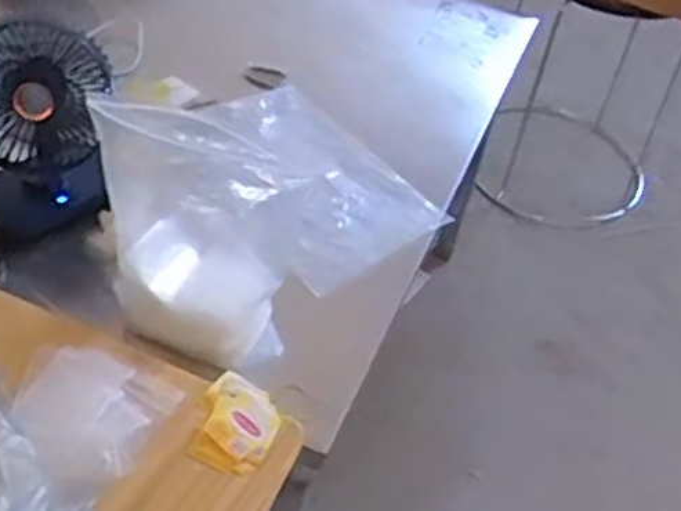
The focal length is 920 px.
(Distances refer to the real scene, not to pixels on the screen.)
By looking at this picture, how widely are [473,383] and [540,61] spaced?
69.2cm

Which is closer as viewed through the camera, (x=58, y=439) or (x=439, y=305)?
(x=58, y=439)

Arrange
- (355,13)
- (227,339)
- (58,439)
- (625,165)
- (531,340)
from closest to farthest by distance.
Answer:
(58,439), (227,339), (355,13), (531,340), (625,165)

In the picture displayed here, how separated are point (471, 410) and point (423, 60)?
55.8 centimetres

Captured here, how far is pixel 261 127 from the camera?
1114 millimetres

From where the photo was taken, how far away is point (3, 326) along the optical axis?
80.1 centimetres

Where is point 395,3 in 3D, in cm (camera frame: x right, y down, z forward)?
(8.4, -38.5, 141.7)

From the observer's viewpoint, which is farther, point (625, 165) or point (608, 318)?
point (625, 165)

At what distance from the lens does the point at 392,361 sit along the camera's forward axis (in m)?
1.507

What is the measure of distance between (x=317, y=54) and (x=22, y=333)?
86.7 centimetres

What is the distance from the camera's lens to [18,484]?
63.5 cm

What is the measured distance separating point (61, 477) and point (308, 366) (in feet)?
0.889

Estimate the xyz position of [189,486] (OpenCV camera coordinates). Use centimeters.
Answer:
(-11.6, 17.9, 70.9)

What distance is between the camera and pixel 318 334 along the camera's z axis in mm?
902

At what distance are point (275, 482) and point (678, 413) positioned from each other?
1.062m

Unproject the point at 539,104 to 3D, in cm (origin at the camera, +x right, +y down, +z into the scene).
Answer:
(43.0, -32.7, 201.8)

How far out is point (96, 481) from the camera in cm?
68.8

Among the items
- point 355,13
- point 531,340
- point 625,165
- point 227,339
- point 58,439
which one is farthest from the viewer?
point 625,165

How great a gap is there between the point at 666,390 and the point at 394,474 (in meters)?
0.537

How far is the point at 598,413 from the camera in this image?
1.517m

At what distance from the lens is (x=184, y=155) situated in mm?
706

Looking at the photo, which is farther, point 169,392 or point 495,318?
point 495,318

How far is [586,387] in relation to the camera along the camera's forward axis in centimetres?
156.0
